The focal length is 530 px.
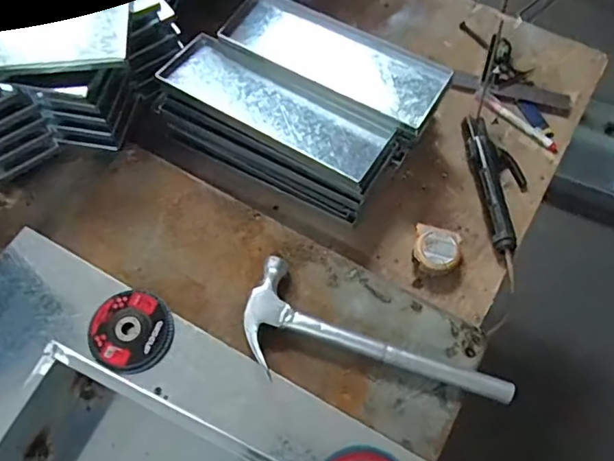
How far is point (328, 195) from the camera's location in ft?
2.179

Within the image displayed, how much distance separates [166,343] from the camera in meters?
0.619

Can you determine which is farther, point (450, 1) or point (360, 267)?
point (450, 1)

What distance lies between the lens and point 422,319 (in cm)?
63.1

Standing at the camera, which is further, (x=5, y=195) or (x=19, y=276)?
(x=5, y=195)

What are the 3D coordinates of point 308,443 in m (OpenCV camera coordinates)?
(0.002, 0.229, 0.573)

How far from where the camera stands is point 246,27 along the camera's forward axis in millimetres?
777

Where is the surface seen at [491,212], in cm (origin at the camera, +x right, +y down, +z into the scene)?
(23.8, -2.3, 68.7)

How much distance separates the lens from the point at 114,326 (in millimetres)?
619

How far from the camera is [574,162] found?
1662 millimetres

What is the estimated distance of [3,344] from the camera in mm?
621

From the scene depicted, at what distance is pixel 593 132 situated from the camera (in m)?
1.592

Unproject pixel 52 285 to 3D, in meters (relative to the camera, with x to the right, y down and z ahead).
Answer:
(-0.312, 0.068, 0.652)

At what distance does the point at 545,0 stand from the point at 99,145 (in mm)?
1824

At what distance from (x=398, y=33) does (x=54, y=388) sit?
70.3 cm

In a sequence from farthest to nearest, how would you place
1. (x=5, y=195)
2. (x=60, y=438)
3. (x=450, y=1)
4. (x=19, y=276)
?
(x=450, y=1) → (x=5, y=195) → (x=19, y=276) → (x=60, y=438)

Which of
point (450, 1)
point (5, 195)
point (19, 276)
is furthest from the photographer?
point (450, 1)

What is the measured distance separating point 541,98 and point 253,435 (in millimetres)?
608

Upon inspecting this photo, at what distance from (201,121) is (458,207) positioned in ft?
1.192

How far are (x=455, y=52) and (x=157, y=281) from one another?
1.875ft

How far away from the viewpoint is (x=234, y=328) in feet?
2.088

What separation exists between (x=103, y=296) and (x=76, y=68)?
0.268 meters
